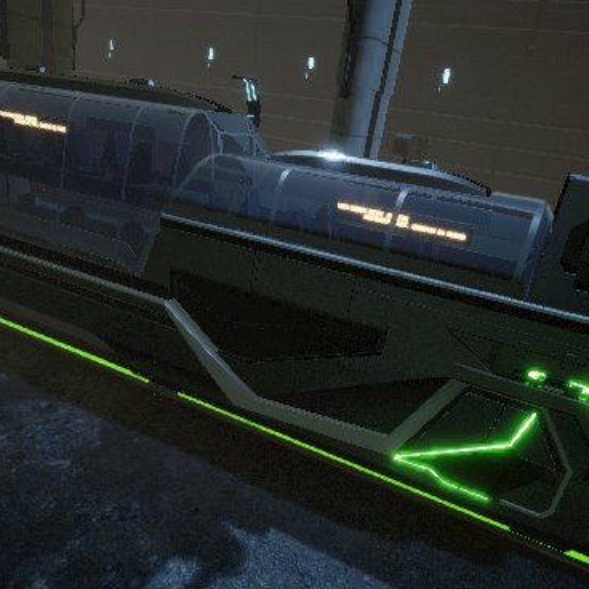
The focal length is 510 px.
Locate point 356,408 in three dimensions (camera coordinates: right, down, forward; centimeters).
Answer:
(96, 187, 806)

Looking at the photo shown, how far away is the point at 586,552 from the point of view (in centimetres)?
812

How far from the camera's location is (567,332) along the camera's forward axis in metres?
6.37

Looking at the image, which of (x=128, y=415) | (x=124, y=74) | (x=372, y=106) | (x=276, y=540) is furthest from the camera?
(x=124, y=74)

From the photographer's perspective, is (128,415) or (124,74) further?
(124,74)

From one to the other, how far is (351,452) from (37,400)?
666 cm

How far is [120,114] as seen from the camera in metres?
30.2

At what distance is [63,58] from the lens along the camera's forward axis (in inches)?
656

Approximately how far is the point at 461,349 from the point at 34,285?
27.4 ft

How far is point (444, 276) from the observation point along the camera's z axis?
22.6 ft

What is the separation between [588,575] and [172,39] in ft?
94.8

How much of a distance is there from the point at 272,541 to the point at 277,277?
162 inches

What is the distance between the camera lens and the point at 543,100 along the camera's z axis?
2176 centimetres

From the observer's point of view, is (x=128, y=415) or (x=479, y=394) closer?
(x=479, y=394)

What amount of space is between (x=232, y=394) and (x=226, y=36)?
23094mm

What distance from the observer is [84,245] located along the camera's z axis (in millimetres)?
9218

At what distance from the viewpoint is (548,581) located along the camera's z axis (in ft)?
25.6

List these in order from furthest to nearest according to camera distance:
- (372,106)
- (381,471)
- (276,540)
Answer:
(372,106) → (381,471) → (276,540)

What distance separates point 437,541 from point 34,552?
6301 millimetres

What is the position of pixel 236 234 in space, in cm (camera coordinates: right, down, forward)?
(-92, -86, 795)

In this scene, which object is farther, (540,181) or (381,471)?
(540,181)

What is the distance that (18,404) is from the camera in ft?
33.1

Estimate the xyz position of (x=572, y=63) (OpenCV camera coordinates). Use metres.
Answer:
(10.31, -8.44, 21.17)
